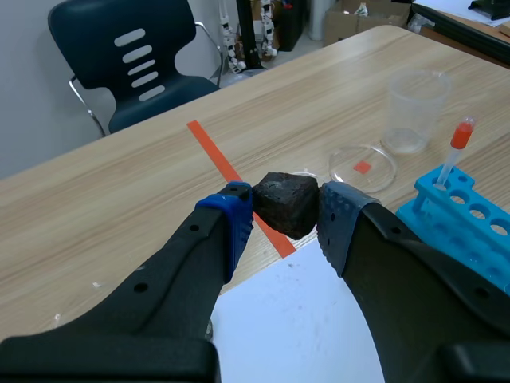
**width of the mineral? A rough figure will do.**
29 mm wide.

**Find the depth of the mineral. A rough figure will do.**
The depth is 131 mm.

